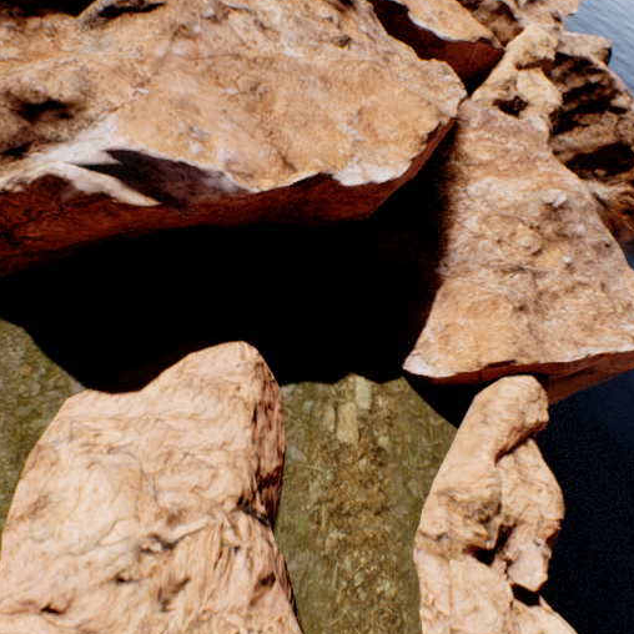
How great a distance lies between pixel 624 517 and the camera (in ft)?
99.7

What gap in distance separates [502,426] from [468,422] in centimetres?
193

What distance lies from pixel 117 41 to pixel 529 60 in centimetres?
4949

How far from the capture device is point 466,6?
192 ft

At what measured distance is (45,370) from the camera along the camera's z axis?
14.7m

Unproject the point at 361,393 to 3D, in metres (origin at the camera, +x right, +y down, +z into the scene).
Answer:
(2.57, 4.60, 23.92)

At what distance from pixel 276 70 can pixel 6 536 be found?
969 inches

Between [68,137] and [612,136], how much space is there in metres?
65.3

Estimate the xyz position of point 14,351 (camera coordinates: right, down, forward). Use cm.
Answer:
(-1134, 130, 1436)

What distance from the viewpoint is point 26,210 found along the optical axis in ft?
42.8

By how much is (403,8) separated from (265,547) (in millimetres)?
48568

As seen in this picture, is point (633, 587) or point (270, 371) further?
point (633, 587)

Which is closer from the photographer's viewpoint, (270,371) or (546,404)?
(270,371)

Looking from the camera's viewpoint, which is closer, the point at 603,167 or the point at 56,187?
the point at 56,187

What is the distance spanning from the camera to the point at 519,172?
37439 millimetres

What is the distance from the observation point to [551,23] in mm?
67337

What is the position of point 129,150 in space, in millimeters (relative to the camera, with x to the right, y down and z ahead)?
(-6913, -6086, 14364)

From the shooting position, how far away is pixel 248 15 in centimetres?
2378

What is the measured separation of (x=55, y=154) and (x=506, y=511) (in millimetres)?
27092

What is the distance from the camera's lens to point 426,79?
108 feet

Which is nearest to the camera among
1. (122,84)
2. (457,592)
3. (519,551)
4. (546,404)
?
(122,84)

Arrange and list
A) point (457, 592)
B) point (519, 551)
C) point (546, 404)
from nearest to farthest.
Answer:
1. point (457, 592)
2. point (519, 551)
3. point (546, 404)

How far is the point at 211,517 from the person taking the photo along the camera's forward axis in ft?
43.6
